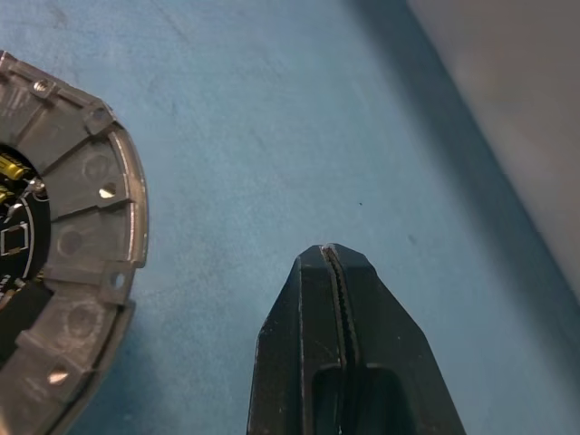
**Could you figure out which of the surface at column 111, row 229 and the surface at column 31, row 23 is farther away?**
surface at column 31, row 23

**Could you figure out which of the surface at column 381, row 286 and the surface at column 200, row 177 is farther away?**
surface at column 200, row 177

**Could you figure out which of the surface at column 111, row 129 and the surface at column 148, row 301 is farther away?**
surface at column 148, row 301

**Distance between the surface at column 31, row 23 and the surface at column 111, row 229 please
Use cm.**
16.1

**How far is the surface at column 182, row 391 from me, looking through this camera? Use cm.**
14.9

